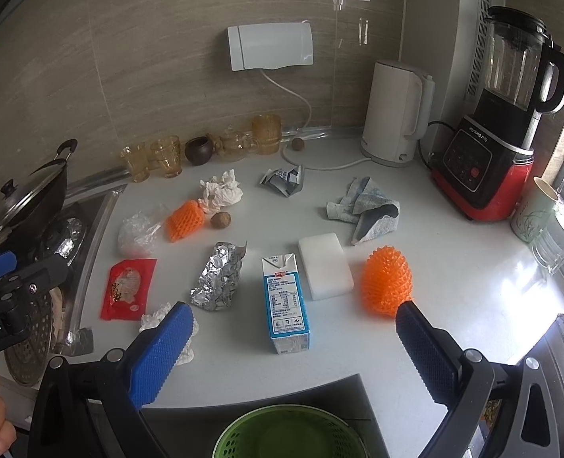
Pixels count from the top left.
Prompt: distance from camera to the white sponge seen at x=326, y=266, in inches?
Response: Its depth is about 13.3 inches.

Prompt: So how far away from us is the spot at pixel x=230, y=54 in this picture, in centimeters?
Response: I'd say 42.1 centimeters.

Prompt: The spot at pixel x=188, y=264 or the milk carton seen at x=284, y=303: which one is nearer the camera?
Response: That would be the milk carton seen at x=284, y=303.

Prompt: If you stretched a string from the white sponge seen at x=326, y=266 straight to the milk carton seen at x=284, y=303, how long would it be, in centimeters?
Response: Around 10.7 centimeters, point to point.

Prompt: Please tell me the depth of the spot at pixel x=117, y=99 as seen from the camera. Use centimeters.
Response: 44.7 centimeters, roughly.

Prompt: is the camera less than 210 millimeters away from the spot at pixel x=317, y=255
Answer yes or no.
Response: no

